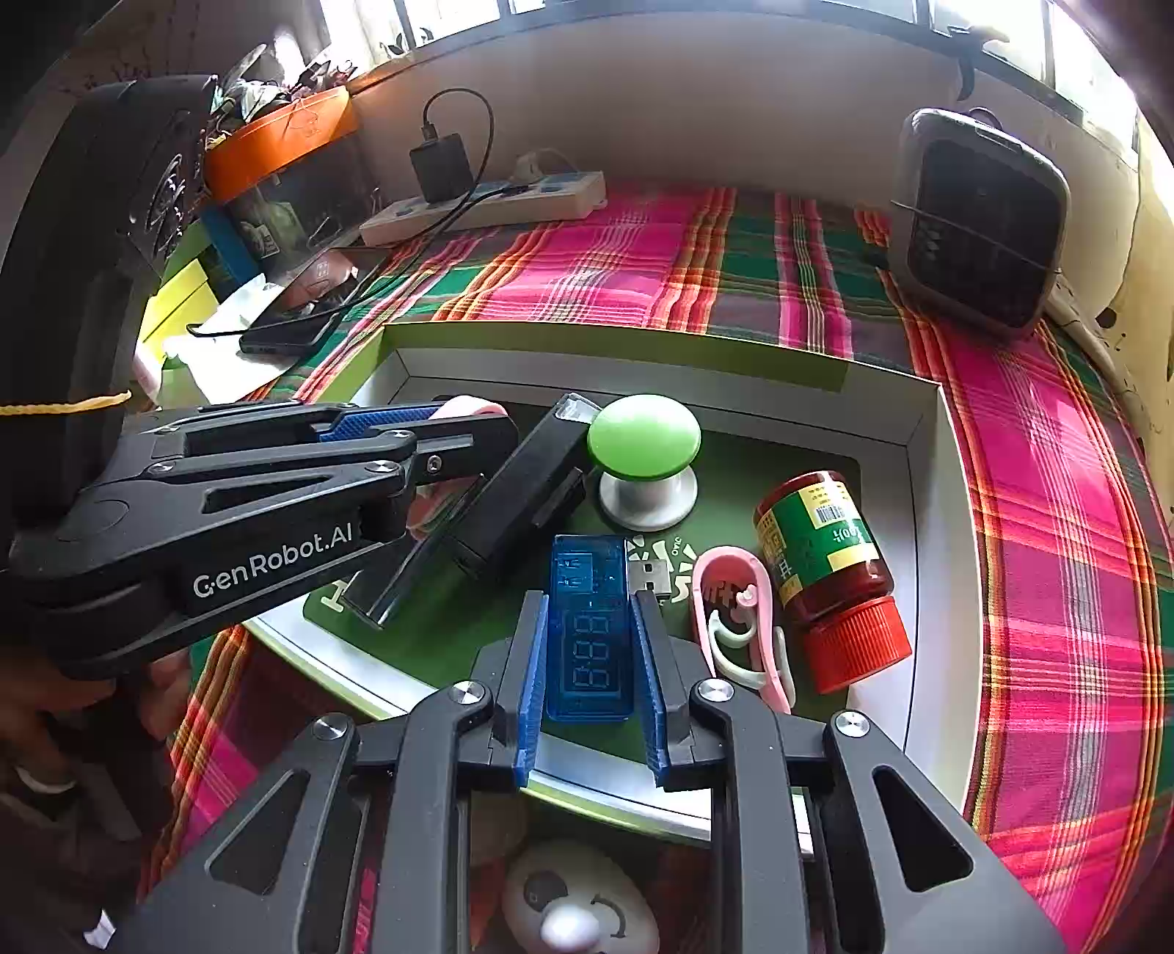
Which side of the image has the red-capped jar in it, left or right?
right
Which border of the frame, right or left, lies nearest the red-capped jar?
right
